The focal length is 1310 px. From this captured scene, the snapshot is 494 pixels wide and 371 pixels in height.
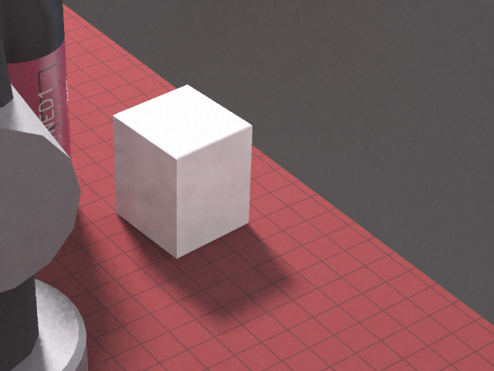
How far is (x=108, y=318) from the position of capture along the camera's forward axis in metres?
0.797

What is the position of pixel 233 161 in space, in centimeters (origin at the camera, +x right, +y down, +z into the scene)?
(-0.9, -1.5, 84.0)

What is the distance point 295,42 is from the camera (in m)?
3.040

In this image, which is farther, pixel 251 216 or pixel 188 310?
pixel 251 216

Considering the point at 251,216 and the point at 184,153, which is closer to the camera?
the point at 184,153

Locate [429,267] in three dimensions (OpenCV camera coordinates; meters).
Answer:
(0.329, 0.148, 2.366)

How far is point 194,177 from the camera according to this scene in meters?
0.821

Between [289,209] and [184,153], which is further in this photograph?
[289,209]

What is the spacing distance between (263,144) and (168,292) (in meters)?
1.873

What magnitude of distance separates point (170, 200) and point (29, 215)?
0.196 metres

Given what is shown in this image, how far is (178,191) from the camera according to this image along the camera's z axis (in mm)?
816

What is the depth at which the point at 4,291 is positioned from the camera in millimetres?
676

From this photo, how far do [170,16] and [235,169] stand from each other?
7.619ft

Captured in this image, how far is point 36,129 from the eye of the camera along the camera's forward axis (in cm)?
61.9

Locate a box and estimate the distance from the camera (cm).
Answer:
(182, 169), 80.9 cm

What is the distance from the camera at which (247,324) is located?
79.6 centimetres

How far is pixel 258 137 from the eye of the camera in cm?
270.2

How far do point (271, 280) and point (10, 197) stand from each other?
0.815 ft
